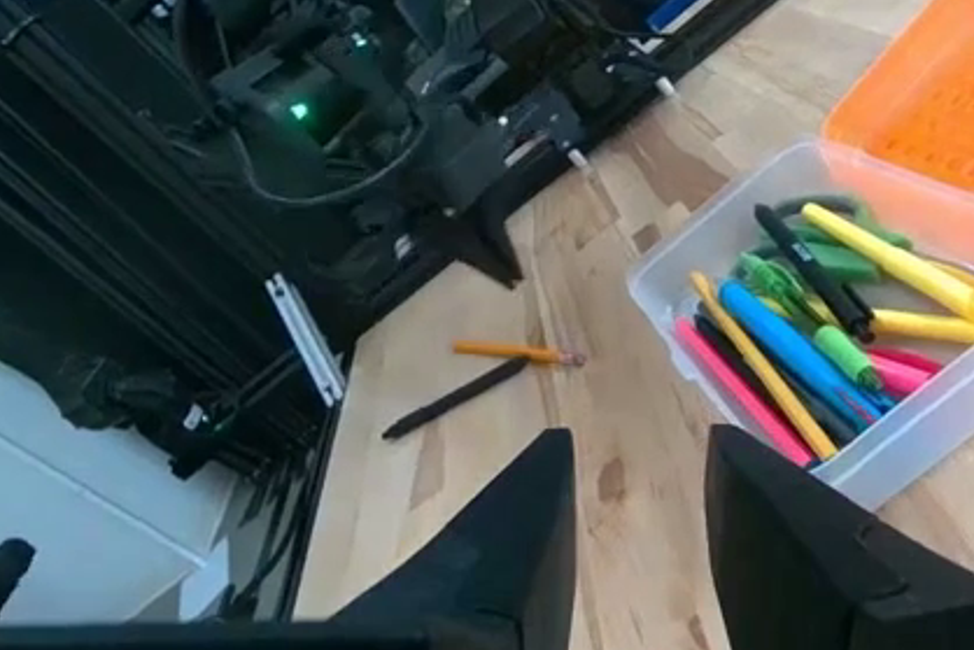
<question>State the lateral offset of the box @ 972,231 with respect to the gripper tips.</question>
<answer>Right 6.1 inches.</answer>
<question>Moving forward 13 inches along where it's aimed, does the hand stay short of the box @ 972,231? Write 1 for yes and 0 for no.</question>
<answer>0</answer>
